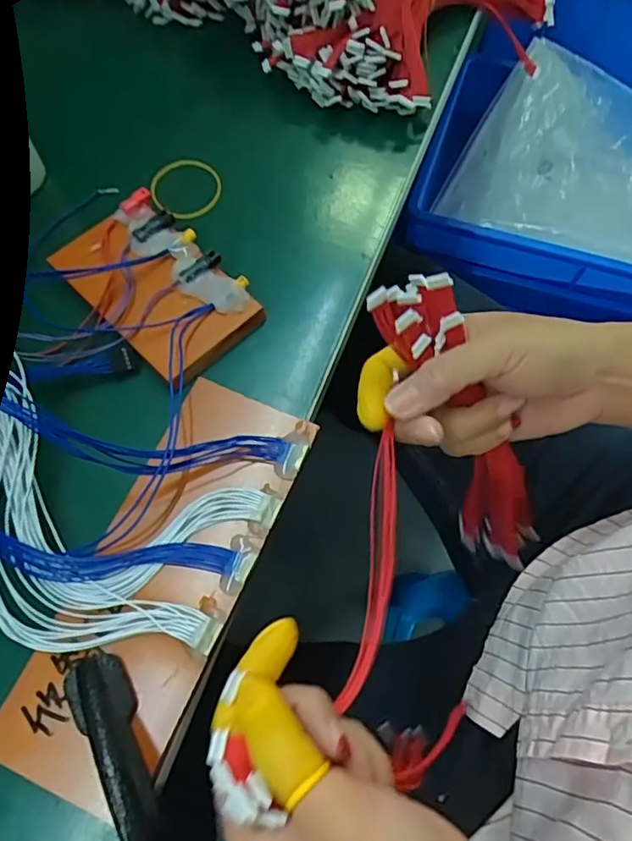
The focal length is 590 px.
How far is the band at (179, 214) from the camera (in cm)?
39.3
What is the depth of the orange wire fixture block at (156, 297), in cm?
34.8
